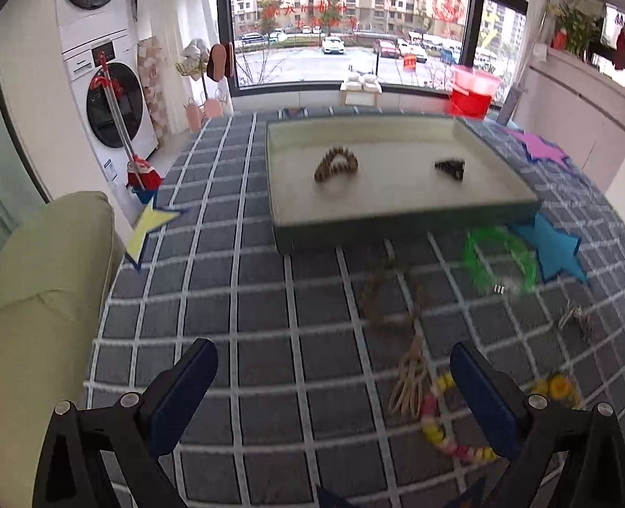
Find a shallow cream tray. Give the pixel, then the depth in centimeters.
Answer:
(401,217), 21.1 centimeters

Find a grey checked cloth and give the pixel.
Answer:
[261, 313]

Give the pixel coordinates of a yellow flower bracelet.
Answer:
(557, 388)

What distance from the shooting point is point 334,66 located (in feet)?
5.469

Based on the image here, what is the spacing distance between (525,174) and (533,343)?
28.8 centimetres

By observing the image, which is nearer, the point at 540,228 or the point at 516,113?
the point at 540,228

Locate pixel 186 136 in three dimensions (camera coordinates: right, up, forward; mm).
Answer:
(-875, 799, 1650)

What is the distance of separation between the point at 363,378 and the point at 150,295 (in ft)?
0.595

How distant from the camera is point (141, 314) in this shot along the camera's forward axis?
0.195m

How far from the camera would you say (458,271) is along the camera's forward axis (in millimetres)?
210

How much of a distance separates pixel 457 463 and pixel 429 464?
1.9 centimetres

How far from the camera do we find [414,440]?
0.430 ft

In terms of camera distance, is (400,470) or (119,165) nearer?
(400,470)

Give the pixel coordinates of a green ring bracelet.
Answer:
(498, 261)

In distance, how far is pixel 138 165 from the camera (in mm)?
1027

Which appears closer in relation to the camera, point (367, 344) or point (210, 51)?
point (367, 344)

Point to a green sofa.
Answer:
(36,290)

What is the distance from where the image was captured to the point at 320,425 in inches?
5.59

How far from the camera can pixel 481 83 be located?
133.4 centimetres

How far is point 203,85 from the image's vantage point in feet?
4.806

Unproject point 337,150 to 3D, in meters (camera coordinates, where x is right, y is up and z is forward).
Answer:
(0.027, 0.116, 0.293)

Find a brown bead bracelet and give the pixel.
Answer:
[335,163]

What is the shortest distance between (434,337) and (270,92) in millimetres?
2044
